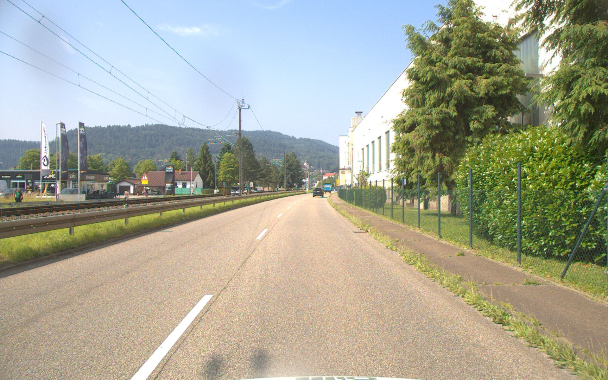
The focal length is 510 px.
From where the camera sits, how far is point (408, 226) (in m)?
19.5

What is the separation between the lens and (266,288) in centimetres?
789

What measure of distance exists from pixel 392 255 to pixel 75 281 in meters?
7.03

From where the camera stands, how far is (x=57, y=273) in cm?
889

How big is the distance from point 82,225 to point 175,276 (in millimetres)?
5625

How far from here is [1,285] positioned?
768 cm

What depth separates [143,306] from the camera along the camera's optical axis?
6542 mm

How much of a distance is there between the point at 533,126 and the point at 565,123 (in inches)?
165

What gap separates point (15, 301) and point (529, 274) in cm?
786

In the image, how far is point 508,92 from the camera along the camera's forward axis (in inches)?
693

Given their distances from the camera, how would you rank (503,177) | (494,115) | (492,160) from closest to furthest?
1. (503,177)
2. (492,160)
3. (494,115)

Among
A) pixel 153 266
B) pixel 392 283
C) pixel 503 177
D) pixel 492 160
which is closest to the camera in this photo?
pixel 392 283

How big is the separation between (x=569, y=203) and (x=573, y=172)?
22.5 inches

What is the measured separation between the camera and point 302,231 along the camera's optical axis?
18476 millimetres

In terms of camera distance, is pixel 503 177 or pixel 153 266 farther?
pixel 503 177

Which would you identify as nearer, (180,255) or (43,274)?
(43,274)

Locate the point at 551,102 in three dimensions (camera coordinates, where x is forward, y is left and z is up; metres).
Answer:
(8.21, -3.88, 1.29)

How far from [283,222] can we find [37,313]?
17.3 m

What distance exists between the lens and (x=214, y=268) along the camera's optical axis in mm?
9693

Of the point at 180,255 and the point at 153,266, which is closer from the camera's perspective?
the point at 153,266

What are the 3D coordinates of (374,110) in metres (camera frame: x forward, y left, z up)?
(64.33, -8.21, 9.18)

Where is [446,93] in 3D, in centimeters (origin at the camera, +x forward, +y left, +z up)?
(1795, -481, 313)

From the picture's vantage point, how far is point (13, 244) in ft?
37.7
